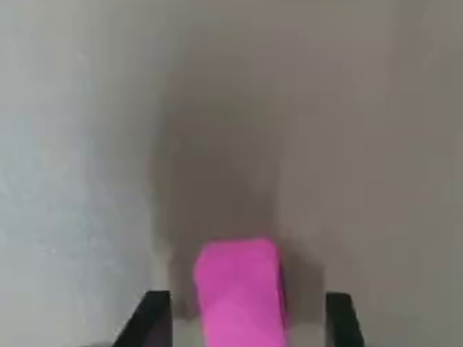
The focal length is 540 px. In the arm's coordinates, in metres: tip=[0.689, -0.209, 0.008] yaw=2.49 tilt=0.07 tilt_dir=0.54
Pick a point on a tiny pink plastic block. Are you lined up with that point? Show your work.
Tiny pink plastic block: pixel (237, 273)
Going straight down, the gripper lands at: (249, 317)
Offset right in the image ~ -0.003 m
Offset up in the image ~ 0.015 m
Image right, in the arm's axes = (cos(yaw), sin(yaw)) = (cos(2.49), sin(2.49)) = (-0.795, 0.606)
Image up, in the arm's axes = (-sin(yaw), cos(yaw)) = (-0.606, -0.795)
Move = offset right * image right + offset up * image up = -0.003 * (-0.795, 0.606) + 0.015 * (-0.606, -0.795) = (-0.007, -0.014) m
Goal = tip + move = (0.689, -0.209) + (-0.007, -0.014) = (0.682, -0.223) m
Length of the move = sqrt((-0.007)**2 + (-0.014)**2) = 0.016 m
Lined up (within 0.02 m)? 0.016 < 0.02, so yes
